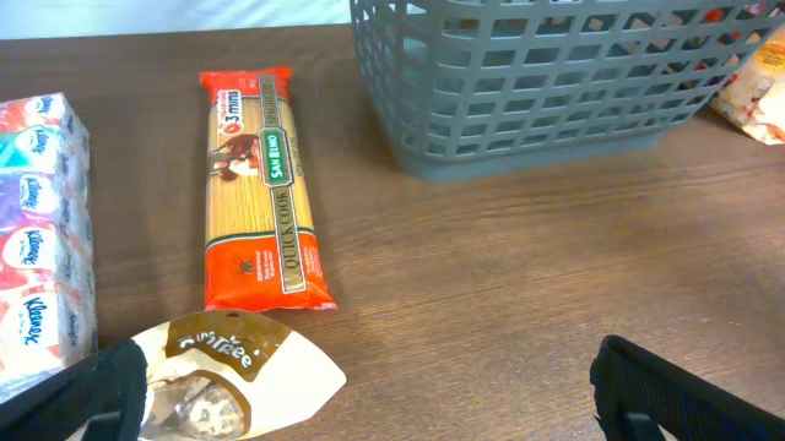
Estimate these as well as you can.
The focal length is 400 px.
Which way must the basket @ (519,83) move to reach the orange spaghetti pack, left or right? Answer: Left.
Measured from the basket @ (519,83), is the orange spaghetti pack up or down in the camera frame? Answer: Down.
